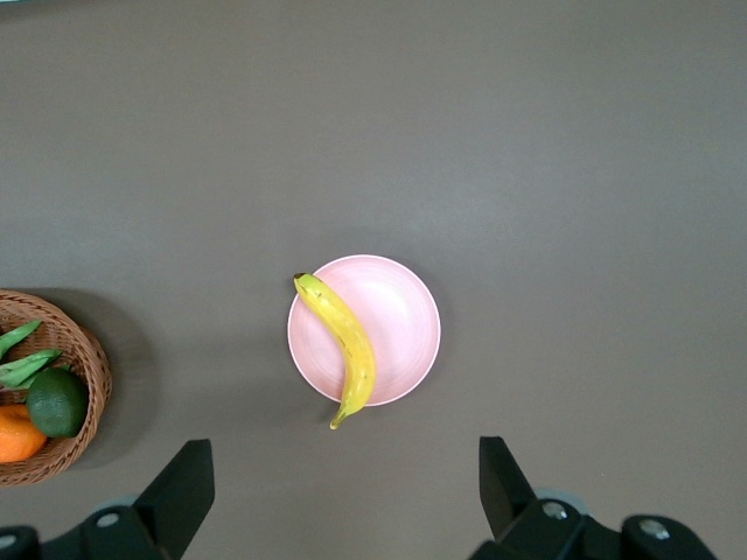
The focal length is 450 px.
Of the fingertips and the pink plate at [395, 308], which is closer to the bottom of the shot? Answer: The fingertips are closer to the bottom edge than the pink plate at [395, 308].
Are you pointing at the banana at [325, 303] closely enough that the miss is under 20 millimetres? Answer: nope
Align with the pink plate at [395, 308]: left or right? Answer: The pink plate at [395, 308]? right.
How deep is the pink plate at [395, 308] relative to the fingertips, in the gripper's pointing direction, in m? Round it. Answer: Around 0.44 metres to go.
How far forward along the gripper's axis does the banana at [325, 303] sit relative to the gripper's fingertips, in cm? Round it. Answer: Approximately 39 centimetres.
